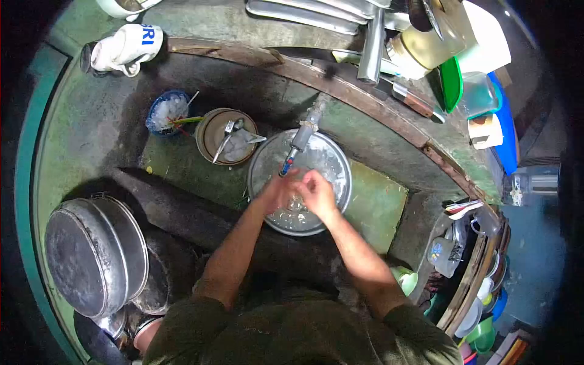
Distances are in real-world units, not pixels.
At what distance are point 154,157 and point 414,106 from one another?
3.290 ft

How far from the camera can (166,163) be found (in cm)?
74.1

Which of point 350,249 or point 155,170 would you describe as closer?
point 350,249

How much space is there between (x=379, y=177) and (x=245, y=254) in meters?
0.790

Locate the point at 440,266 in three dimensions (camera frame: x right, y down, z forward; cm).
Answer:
(67.9, 32.7, 56.6)

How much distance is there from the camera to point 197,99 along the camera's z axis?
0.889 meters

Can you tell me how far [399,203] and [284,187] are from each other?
29.94 inches

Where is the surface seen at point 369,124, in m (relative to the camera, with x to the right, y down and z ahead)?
(0.232, -0.192, 0.467)

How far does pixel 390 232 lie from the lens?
0.933 metres

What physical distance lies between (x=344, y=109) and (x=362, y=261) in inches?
15.10

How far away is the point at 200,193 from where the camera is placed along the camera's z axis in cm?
78.5

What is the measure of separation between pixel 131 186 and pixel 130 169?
20.0 cm

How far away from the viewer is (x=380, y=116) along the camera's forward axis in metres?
0.363

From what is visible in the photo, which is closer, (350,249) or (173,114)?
(350,249)

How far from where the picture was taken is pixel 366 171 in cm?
88.7

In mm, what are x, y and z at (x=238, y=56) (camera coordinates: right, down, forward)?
(-100, -282, 302)

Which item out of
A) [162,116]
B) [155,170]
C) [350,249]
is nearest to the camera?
[350,249]

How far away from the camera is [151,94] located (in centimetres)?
55.9

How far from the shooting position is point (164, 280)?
1.326 feet

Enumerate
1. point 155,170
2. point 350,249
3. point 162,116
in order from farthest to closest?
1. point 155,170
2. point 162,116
3. point 350,249

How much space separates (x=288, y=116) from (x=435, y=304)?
179.0 cm

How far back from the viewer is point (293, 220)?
0.668 meters
